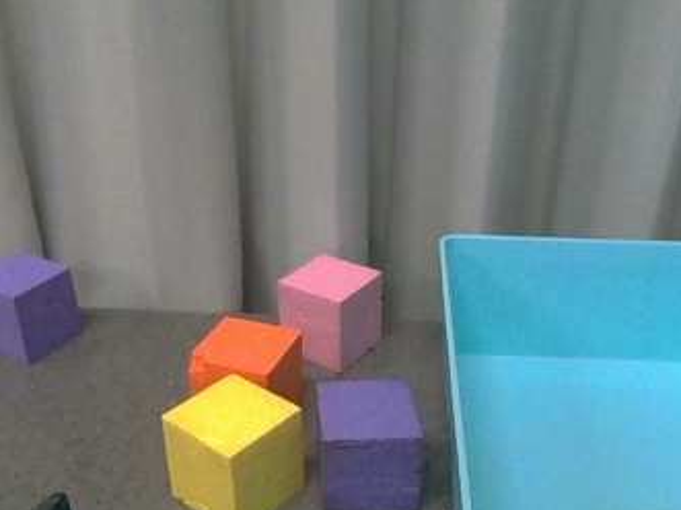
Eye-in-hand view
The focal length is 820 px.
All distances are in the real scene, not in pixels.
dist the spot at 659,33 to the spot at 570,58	7.4 cm
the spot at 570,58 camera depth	67.2 cm
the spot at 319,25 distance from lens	61.1 cm
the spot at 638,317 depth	62.9 cm
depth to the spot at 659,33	61.7 cm
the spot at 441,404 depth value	59.1 cm
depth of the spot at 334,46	61.1 cm
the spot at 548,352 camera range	64.6 cm
